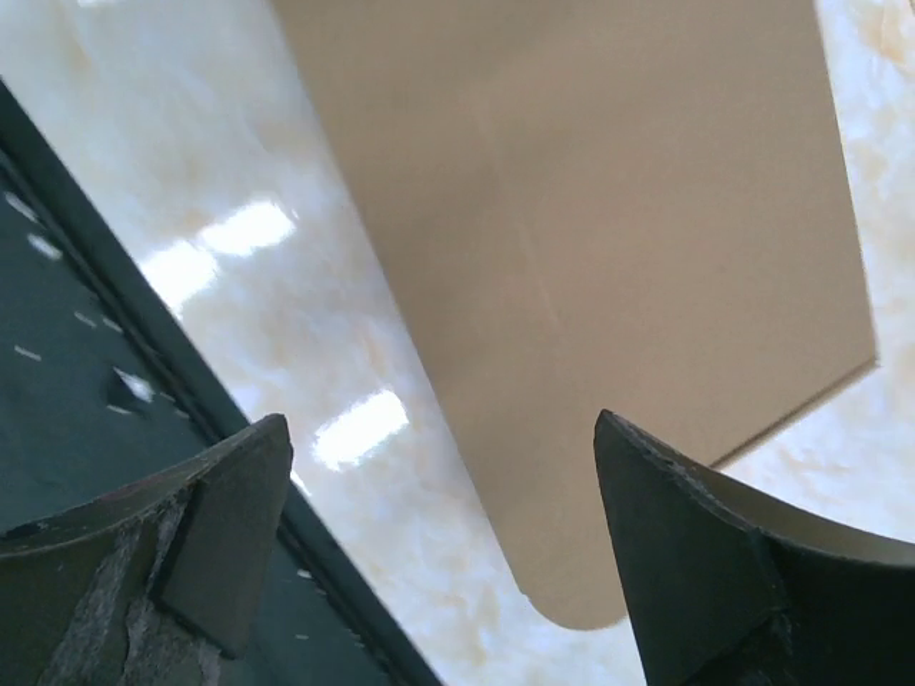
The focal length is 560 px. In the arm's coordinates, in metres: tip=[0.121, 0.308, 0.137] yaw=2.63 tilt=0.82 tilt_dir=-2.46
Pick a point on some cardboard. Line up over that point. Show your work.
Cardboard: pixel (598, 189)
Spot straight below the gripper: (344, 357)
Offset right in the picture ≈ 0.096 m
Offset up in the picture ≈ 0.077 m
Picture right, in the arm's axes = (cos(yaw), sin(yaw)) = (cos(2.63), sin(2.63)) = (-0.872, 0.490)
Picture up, in the arm's axes = (-sin(yaw), cos(yaw)) = (-0.490, -0.872)
Move = offset right * picture right + offset up * picture up = 0.096 * (-0.872, 0.490) + 0.077 * (-0.490, -0.872) = (-0.121, -0.020) m
Goal = tip + move = (0.121, 0.308) + (-0.121, -0.020) = (0.000, 0.288) m
Length of the move = sqrt((-0.121)^2 + (-0.020)^2) = 0.123 m
Already lined up (within 0.02 m)? 0.123 >= 0.02, so no
